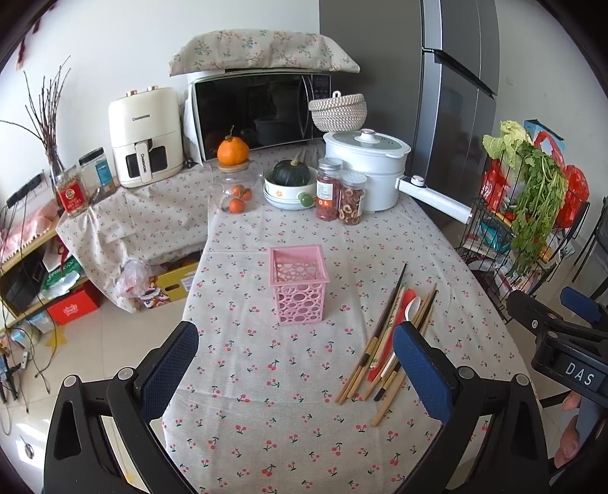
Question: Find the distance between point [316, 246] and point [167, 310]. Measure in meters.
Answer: 0.671 meters

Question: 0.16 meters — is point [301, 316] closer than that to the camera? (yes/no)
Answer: No

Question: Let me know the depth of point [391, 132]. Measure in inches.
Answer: 28.7 inches

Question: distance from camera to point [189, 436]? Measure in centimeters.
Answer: 20.9 centimeters

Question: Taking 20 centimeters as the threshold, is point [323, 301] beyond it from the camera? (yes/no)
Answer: Yes

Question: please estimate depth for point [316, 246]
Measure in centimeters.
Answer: 35.2 centimeters

